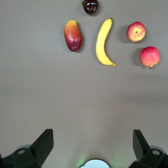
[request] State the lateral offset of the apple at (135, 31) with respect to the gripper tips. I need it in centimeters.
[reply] Right 13.7 cm
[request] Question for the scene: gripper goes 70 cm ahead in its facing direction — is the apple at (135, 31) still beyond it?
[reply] No
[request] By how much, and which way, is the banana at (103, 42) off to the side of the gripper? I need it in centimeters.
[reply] Right 1.7 cm
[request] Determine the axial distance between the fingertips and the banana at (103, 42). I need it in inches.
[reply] 15.7 in
